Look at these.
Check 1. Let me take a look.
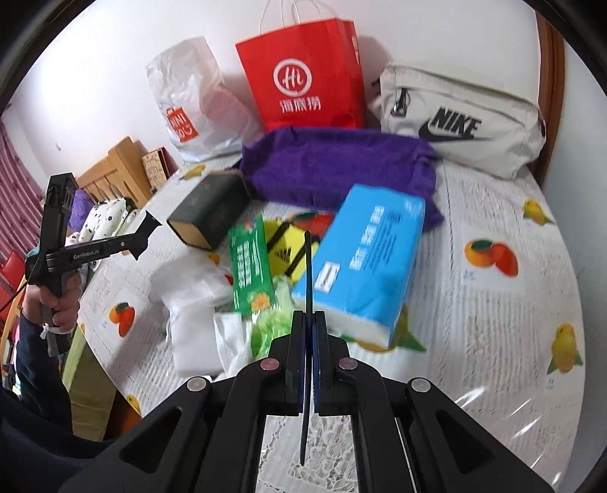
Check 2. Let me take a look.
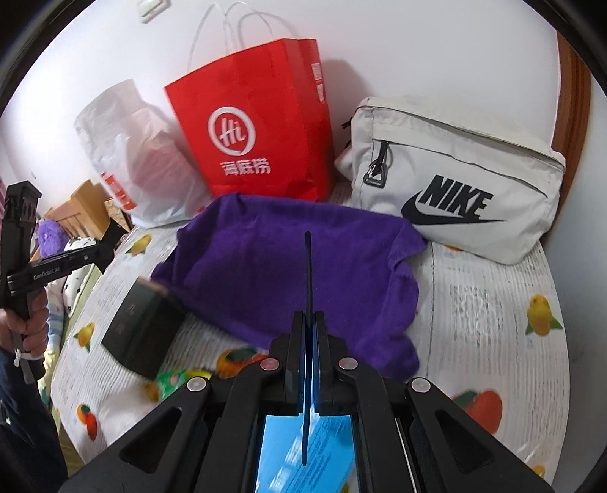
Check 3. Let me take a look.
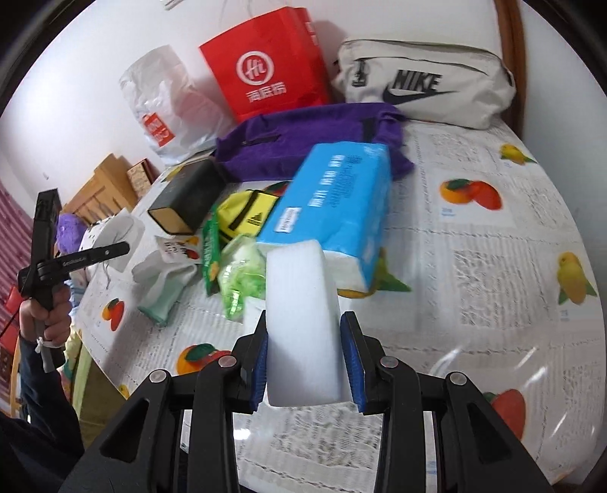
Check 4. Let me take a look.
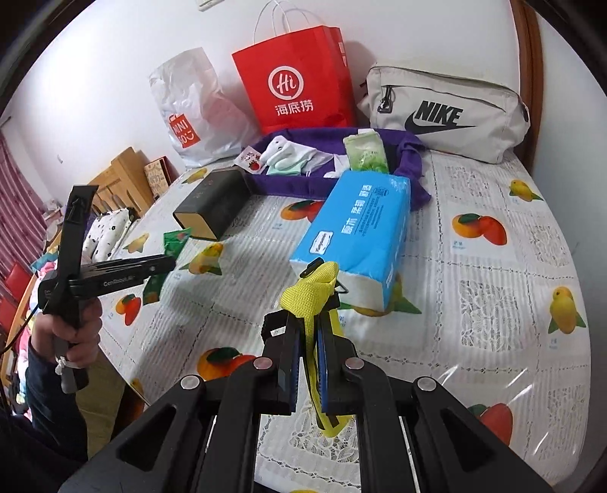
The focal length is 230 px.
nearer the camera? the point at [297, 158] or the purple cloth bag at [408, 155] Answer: purple cloth bag at [408, 155]
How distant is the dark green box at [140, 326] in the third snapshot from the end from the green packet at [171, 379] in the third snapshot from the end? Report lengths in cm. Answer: 7.3
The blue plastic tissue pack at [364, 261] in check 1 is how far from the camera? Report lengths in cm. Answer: 19.3
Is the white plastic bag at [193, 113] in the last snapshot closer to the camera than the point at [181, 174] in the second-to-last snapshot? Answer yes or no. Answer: no
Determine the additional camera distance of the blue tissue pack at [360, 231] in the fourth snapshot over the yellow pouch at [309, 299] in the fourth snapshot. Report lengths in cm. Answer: 10.1
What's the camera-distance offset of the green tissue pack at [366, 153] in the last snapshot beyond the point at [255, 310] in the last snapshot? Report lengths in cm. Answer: 6.6
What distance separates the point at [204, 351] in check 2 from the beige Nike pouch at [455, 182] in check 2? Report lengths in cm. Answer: 37.1
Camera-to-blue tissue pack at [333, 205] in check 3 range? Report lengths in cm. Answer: 18.2
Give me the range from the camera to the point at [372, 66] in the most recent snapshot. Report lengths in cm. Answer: 36.3
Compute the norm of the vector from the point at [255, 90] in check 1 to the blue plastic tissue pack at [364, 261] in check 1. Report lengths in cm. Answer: 47.2
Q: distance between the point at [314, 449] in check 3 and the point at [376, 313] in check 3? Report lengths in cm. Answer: 11.9
